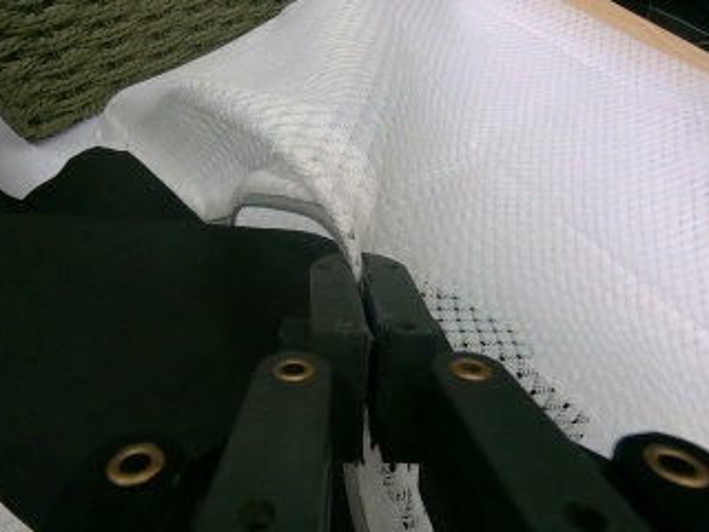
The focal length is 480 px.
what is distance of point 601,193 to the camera 11.1 inches.
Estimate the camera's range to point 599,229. 10.5 inches.
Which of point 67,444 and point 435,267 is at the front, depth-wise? Point 67,444.
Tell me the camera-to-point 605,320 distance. 9.4 inches.
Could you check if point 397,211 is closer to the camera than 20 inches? Yes.
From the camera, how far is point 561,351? 8.9 inches.
